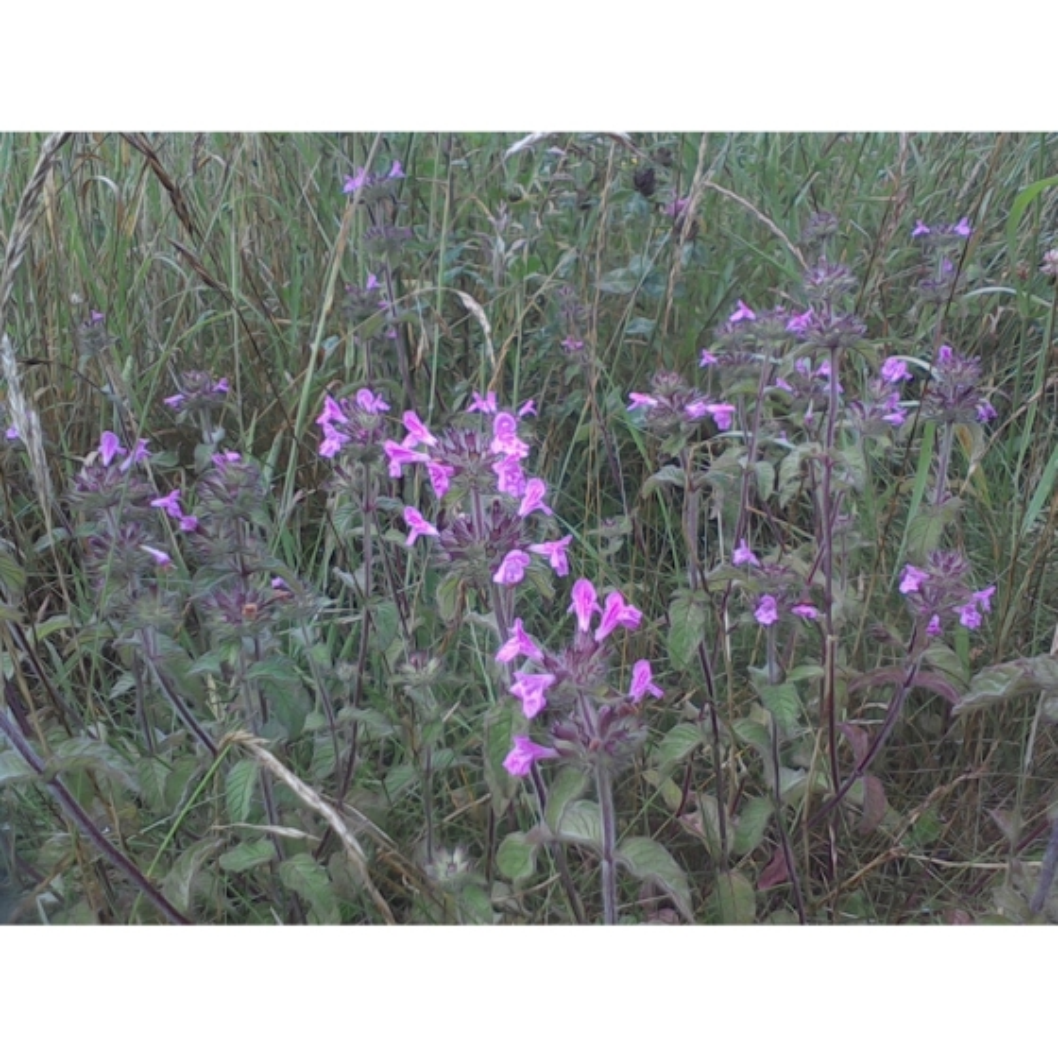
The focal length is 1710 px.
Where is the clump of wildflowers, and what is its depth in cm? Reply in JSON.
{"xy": [943, 594], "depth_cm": 68.6}
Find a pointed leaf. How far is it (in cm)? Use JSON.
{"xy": [658, 870], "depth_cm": 62.0}
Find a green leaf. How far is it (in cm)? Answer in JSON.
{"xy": [499, 752], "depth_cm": 65.6}
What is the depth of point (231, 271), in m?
0.759
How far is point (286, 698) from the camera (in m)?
0.696
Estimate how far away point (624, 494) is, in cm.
77.1
